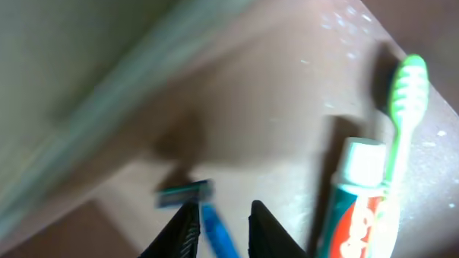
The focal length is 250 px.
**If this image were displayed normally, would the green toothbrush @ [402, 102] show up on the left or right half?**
right

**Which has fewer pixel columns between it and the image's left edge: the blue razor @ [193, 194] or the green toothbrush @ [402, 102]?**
the blue razor

